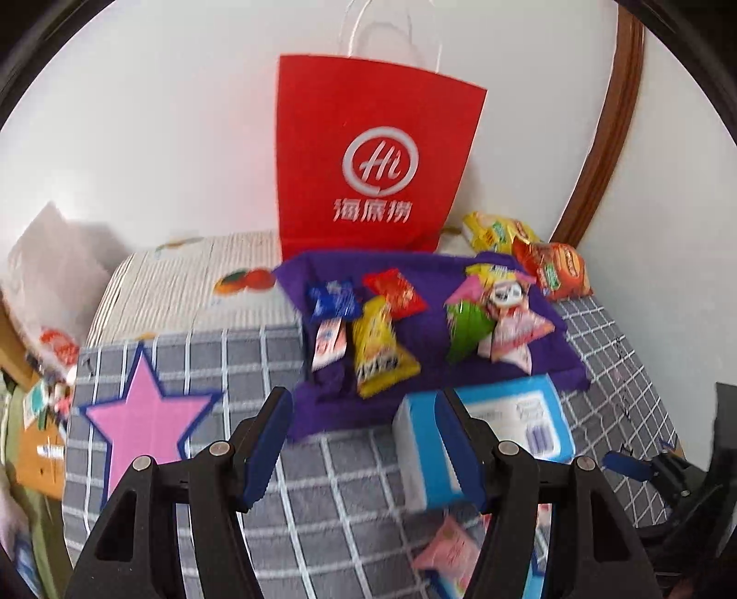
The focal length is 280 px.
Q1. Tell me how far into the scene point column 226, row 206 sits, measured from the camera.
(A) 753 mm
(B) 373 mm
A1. (B) 373 mm

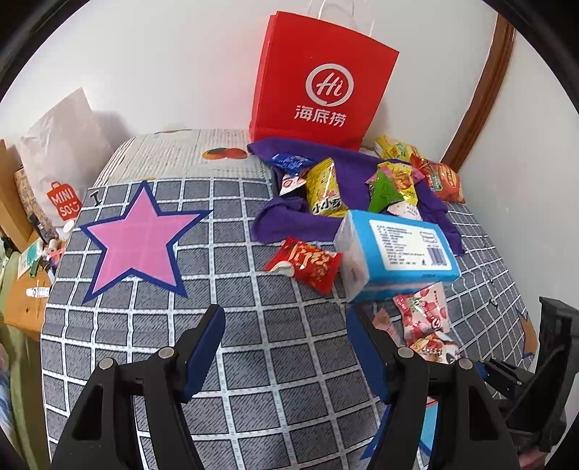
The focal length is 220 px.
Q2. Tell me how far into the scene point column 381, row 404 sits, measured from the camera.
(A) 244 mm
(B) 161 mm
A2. (B) 161 mm

